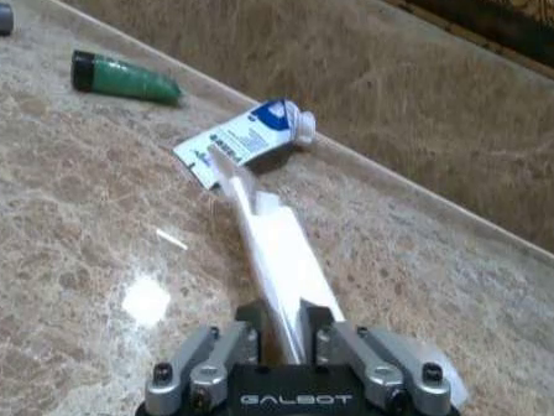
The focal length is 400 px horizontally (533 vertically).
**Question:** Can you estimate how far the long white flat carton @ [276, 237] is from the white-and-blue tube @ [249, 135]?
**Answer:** Around 12.4 cm

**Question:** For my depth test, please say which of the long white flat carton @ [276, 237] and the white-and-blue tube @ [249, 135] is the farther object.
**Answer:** The white-and-blue tube

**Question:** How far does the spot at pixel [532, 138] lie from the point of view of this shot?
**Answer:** Around 39.4 cm

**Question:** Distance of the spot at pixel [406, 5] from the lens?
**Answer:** Around 39.3 cm

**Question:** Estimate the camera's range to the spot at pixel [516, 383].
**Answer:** Around 26.9 cm

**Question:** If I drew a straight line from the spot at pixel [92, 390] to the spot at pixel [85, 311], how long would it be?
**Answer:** Around 3.7 cm

